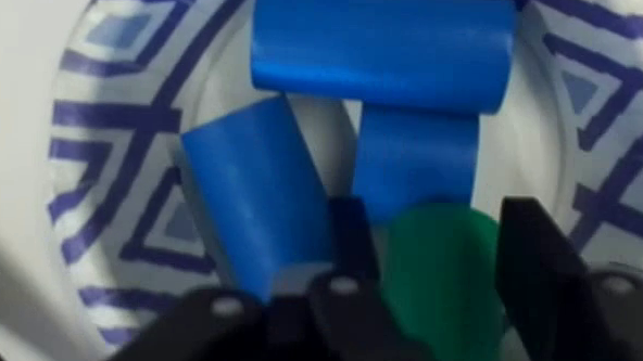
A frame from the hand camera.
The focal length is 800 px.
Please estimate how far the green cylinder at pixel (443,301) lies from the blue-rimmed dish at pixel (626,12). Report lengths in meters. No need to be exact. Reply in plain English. Just about 0.07 m.
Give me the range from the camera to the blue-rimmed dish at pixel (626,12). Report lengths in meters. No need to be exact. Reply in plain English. That's 0.18 m.
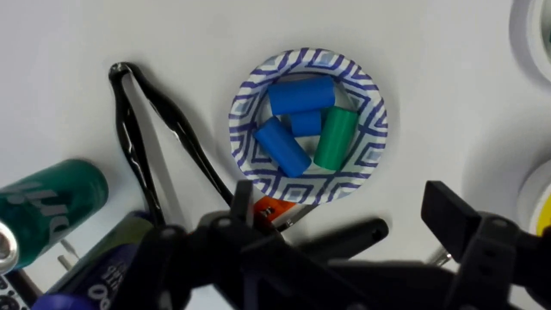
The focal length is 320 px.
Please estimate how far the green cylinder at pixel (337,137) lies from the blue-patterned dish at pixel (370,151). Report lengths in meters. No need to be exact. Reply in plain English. Just about 0.04 m.
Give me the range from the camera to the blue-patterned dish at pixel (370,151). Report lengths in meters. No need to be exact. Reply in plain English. That's 0.31 m.
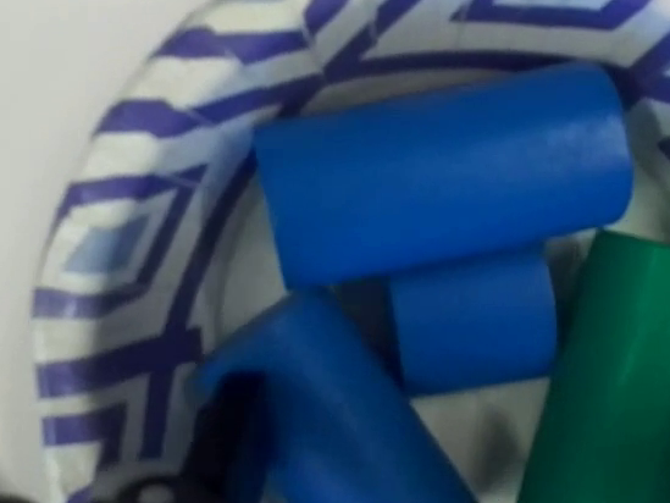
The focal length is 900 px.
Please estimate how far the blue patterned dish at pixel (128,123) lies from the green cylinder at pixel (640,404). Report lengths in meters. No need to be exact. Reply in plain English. Just about 0.10 m.
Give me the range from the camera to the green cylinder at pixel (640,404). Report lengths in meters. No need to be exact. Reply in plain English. That's 0.16 m.
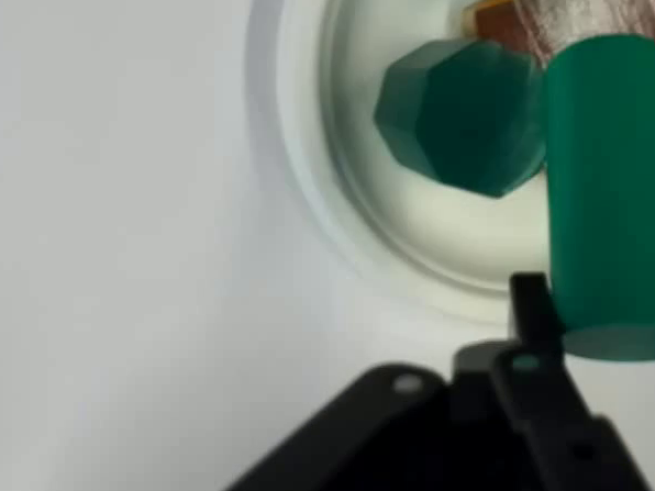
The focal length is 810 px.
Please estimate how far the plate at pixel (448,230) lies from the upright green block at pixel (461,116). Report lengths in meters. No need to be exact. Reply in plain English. Just about 0.06 m.
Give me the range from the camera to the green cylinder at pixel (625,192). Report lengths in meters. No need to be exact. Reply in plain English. That's 0.14 m.
